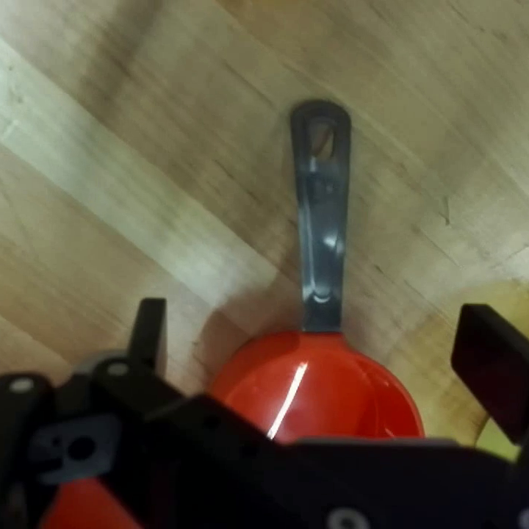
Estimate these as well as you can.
Prompt: What is the maximum extent of the metal handle @ (318, 118)? A rough figure will do. Use a full sentence.
Response: The maximum extent of the metal handle @ (318, 118) is roughly 8 cm.

Prompt: Tell which is farther away: the metal handle @ (318, 118) or the small red measuring cup @ (311, 390). Use a full sentence.
Response: Of the metal handle @ (318, 118) and the small red measuring cup @ (311, 390), the one with the larger depth is the small red measuring cup.

